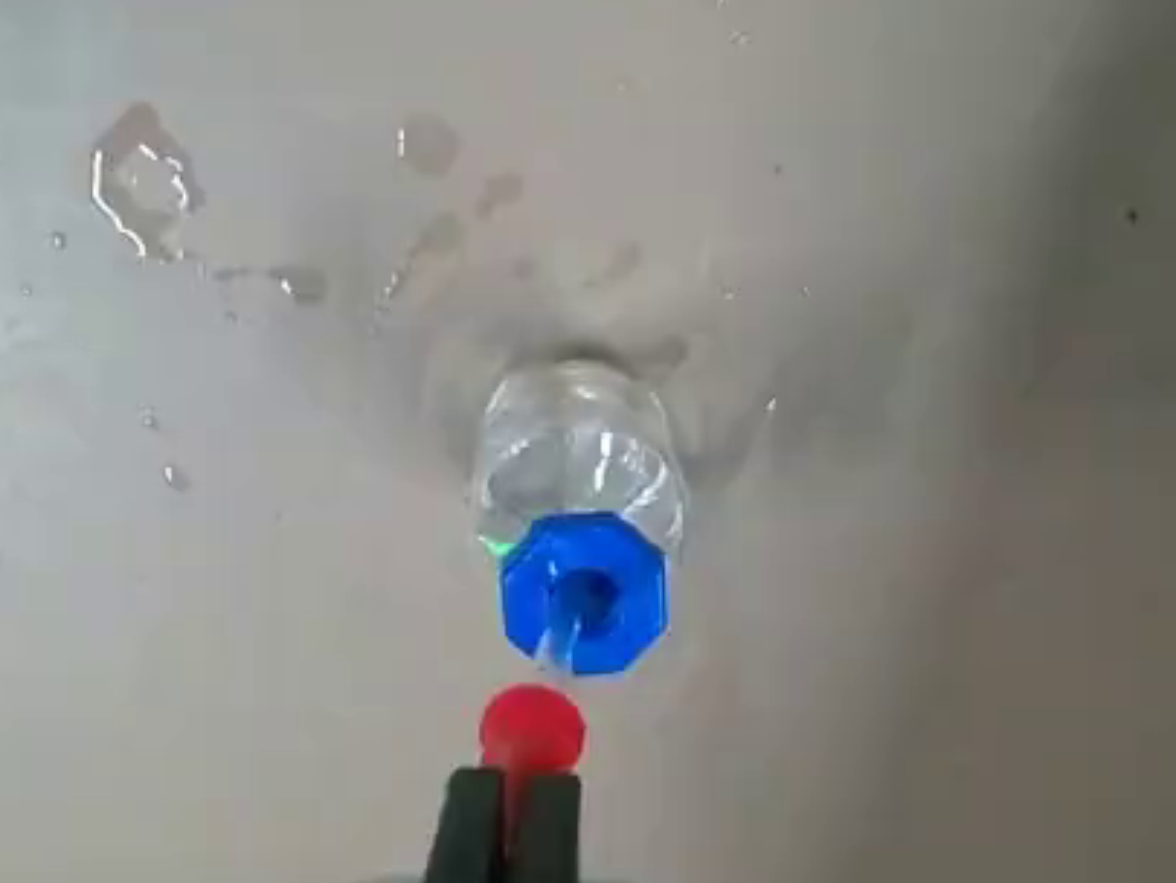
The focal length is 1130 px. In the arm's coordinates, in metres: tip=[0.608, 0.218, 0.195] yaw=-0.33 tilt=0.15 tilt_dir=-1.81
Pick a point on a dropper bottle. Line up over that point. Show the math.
Dropper bottle: pixel (579, 492)
Where the gripper would land: (535, 588)
Gap right in the picture ≈ 0.009 m
Gap up in the picture ≈ 0.008 m
Picture right, in the arm's axes = (cos(yaw), sin(yaw)) = (cos(-0.33), sin(-0.33)) = (0.946, -0.324)
Picture up, in the arm's axes = (-sin(yaw), cos(yaw)) = (0.324, 0.946)
Move = gap right × picture right + gap up × picture up = 0.009 × (0.946, -0.324) + 0.008 × (0.324, 0.946) = (0.011, 0.005) m
New position = tip + move = (0.608, 0.218) + (0.011, 0.005) = (0.619, 0.223) m
Distance to move = √(0.011² + 0.005²) = 0.012 m
Lined up already (within 0.02 m)? 0.012 < 0.02, so yes
